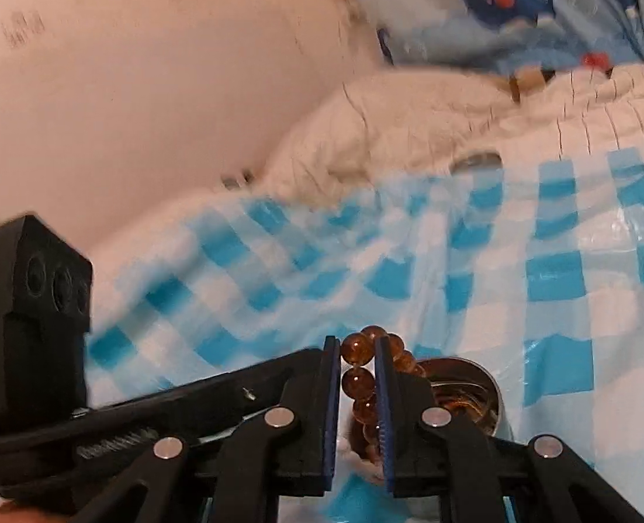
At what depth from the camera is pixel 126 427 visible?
0.084m

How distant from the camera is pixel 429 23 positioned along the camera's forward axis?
0.816 metres

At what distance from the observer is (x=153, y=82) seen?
2.732 feet

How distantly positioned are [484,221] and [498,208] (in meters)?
0.039

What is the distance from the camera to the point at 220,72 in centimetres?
96.4

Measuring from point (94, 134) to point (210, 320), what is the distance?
661mm

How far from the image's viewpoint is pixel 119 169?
2.626 ft

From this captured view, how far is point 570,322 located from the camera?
23.0cm

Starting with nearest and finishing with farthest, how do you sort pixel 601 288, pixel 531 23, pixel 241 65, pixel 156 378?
pixel 601 288, pixel 156 378, pixel 531 23, pixel 241 65

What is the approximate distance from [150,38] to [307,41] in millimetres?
570

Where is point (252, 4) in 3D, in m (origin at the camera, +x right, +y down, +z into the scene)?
(-0.265, -0.881, 0.999)

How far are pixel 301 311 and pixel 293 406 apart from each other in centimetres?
32.0

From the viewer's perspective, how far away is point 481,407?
0.194m

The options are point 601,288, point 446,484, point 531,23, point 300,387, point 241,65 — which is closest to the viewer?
point 446,484

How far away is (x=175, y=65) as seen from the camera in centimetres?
86.7

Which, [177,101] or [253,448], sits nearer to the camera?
[253,448]

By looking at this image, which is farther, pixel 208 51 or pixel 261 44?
pixel 261 44

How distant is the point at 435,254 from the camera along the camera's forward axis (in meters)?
0.357

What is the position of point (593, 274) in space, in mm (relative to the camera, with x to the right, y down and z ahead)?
(238, 12, 251)

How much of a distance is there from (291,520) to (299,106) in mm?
1187

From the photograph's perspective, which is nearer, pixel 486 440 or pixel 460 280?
pixel 486 440

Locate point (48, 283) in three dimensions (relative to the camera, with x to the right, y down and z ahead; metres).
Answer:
(-0.122, 0.010, 0.126)

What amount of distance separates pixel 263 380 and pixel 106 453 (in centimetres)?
6.9
